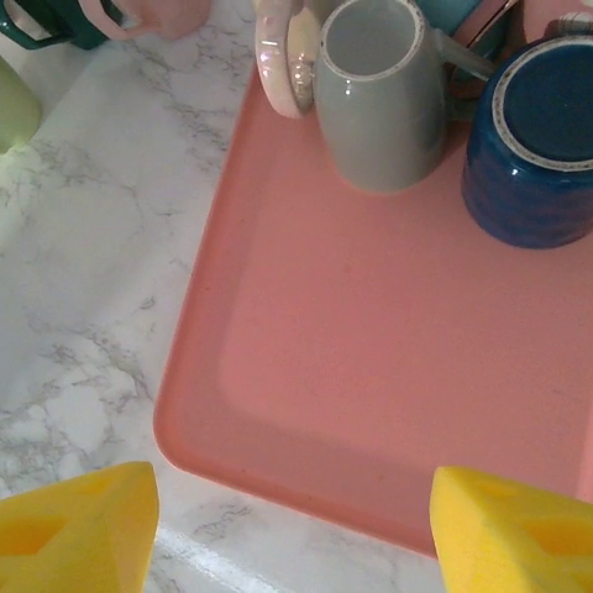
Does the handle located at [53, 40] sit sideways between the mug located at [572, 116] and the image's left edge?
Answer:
Yes
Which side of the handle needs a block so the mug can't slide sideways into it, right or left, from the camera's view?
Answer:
Right
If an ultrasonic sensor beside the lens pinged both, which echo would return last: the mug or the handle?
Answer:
The handle
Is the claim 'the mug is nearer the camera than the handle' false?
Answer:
No
